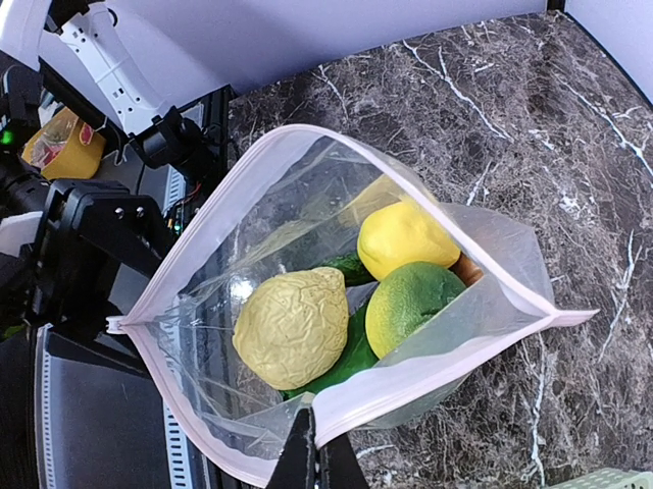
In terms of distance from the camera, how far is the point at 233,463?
10.6 centimetres

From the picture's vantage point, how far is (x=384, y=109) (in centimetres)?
49.7

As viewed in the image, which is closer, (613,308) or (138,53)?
(613,308)

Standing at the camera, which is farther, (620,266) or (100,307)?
(620,266)

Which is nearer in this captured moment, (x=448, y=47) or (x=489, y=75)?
(x=489, y=75)

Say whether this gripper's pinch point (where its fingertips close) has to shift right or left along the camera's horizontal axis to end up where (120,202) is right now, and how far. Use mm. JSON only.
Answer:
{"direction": "left", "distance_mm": 111}

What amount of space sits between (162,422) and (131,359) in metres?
0.307

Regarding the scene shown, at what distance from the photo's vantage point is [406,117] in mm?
477

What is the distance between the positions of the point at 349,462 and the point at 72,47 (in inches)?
20.15

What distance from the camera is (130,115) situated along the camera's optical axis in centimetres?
40.6

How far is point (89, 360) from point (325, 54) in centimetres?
63.1

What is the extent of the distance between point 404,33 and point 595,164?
41.6 cm

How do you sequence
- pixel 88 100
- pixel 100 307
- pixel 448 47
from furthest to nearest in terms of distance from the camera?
pixel 88 100
pixel 448 47
pixel 100 307

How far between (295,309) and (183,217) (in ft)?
1.344

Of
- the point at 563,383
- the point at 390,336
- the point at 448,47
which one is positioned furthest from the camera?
the point at 448,47

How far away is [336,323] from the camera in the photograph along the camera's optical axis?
8.00 inches

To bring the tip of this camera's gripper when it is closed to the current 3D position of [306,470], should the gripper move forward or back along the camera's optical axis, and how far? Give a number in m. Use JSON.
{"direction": "back", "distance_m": 0.031}

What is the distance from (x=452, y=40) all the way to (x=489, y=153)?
0.852 ft

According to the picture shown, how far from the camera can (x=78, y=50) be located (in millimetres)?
329

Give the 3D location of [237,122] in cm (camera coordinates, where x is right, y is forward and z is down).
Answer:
(-14.4, 59.5, -22.2)

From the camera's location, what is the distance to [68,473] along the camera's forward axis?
433 mm

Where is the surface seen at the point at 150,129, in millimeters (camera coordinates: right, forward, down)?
(-228, 424, -158)

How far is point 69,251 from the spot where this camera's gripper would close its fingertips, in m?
0.160

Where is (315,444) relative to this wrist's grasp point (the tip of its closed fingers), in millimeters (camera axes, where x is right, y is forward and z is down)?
(-1, -18, -3)

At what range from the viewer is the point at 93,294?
0.207 meters

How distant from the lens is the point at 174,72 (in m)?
0.593

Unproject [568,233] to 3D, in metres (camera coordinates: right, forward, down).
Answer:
(0.299, 0.341, -0.014)
